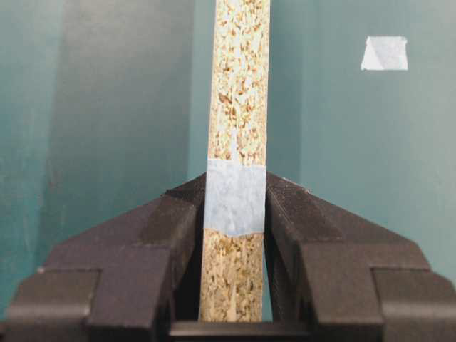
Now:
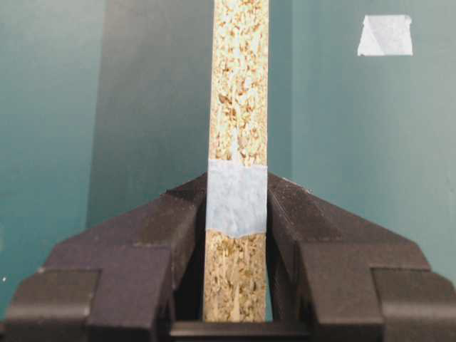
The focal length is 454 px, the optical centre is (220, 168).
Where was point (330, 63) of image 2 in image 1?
[337, 76]
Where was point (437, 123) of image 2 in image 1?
[428, 129]
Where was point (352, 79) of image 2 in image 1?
[356, 90]
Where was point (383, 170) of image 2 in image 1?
[381, 168]
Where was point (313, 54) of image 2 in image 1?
[323, 68]
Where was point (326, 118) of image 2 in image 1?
[334, 123]
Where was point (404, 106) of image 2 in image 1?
[400, 114]
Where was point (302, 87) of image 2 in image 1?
[313, 96]
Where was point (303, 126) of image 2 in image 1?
[314, 129]
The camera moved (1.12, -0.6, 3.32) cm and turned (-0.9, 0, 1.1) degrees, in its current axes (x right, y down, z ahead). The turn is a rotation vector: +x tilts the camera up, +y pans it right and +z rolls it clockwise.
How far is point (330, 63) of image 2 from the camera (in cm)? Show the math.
In image 1: (337, 76)
Lens distortion: small
Corrected for the turn = (337, 76) rotated by (0.9, 0, -1.1) degrees = (336, 66)
Disparity in x = 336 - 330 = 6 px, too small to triangulate
Depth: about 19.3 cm
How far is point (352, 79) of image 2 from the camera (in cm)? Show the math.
In image 1: (356, 90)
Lens distortion: small
Corrected for the turn = (356, 90) rotated by (0.9, 0, -1.1) degrees = (355, 80)
Disparity in x = 355 - 352 = 3 px, too small to triangulate
Depth: about 19.3 cm
